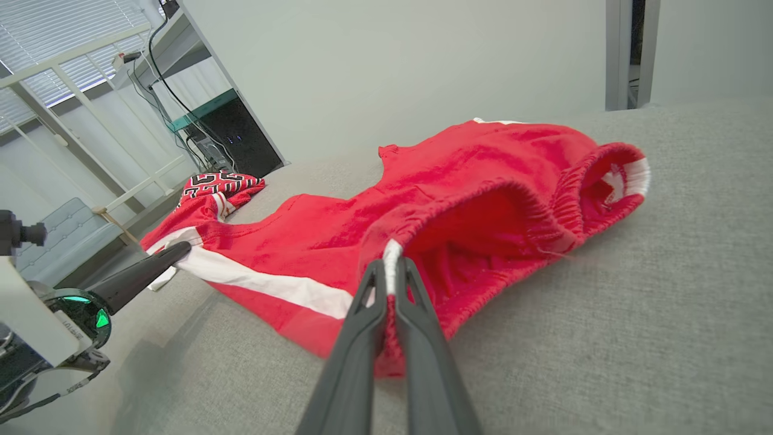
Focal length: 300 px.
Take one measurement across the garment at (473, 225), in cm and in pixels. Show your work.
True span ≈ 30.5 cm
Opposite edges: (221, 291), (649, 180)
Span in the image = √((649 - 221)² + (291 - 180)²) = 442 px
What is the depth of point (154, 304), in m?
0.349
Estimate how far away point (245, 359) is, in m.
0.215
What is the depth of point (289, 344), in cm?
20.7
